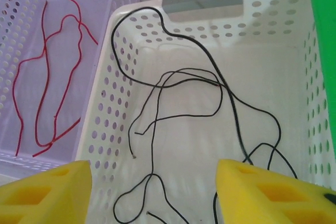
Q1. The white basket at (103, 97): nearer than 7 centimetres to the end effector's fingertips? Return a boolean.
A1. False

